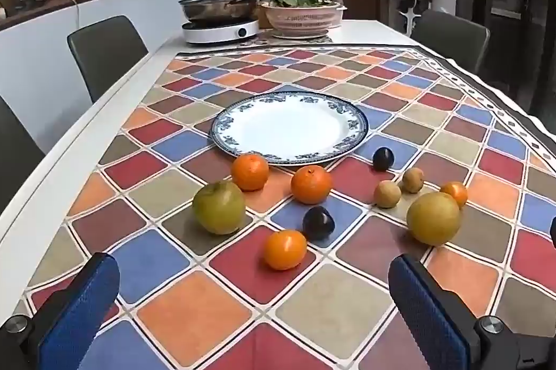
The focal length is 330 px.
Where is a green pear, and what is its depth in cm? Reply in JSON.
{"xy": [219, 207], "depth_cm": 27.6}
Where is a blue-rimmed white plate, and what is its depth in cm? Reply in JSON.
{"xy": [290, 129], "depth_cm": 45.3}
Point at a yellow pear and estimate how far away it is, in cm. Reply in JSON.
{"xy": [433, 218], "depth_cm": 23.9}
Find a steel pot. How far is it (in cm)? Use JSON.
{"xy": [221, 17], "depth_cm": 91.1}
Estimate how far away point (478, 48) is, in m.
0.699
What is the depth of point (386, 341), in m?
0.192
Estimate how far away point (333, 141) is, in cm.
41.4
